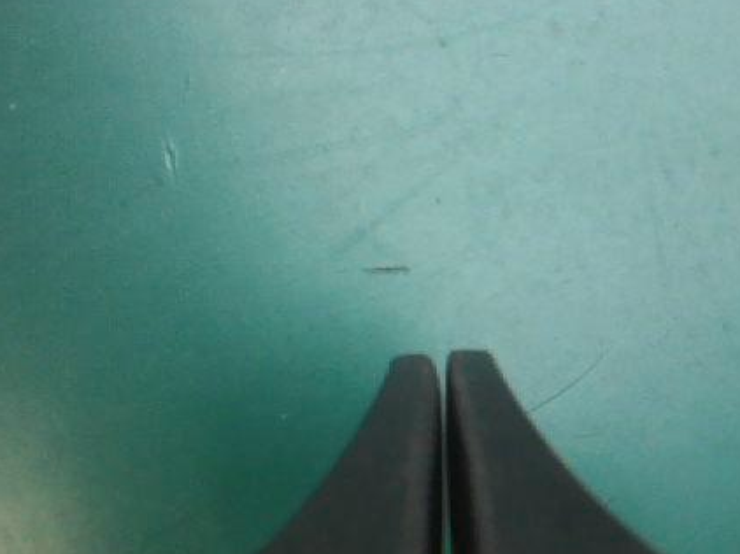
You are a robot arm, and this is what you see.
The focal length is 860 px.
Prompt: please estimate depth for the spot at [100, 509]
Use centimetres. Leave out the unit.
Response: 17.6

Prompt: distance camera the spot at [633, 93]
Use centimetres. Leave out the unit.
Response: 18.8

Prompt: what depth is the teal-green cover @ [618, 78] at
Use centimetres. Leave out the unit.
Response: 18.8

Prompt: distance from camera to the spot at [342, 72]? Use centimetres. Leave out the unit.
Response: 18.5

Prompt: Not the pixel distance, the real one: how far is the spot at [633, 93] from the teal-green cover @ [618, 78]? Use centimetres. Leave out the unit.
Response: 0.5

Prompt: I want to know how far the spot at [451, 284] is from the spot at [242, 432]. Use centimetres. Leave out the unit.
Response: 5.1

